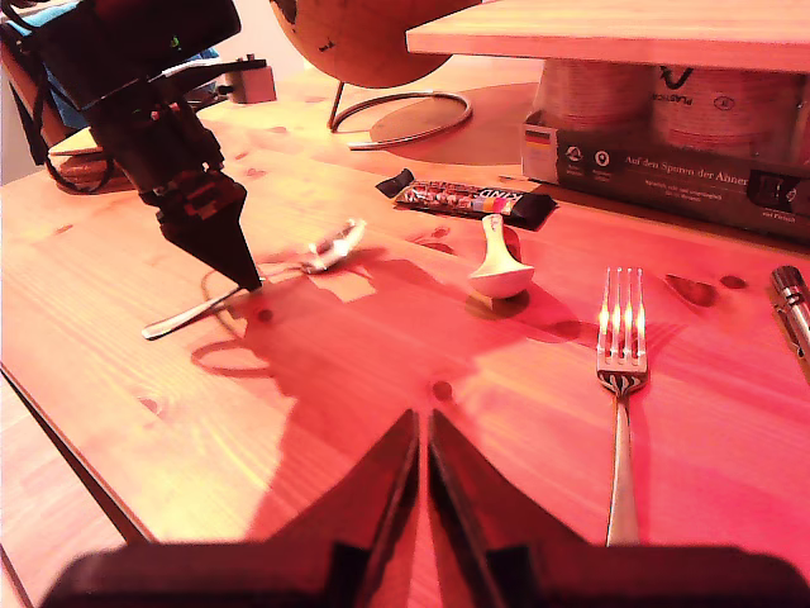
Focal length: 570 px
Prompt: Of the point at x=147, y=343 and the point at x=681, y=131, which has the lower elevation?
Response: The point at x=147, y=343

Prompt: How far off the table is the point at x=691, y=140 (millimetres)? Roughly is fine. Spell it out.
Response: Sixty millimetres

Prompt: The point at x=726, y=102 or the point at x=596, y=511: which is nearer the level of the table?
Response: The point at x=596, y=511

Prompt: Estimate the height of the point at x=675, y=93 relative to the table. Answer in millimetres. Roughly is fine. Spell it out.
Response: Ninety-two millimetres

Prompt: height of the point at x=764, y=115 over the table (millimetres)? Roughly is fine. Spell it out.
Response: Eighty millimetres

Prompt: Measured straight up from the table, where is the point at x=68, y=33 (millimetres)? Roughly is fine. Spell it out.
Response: Two hundred five millimetres

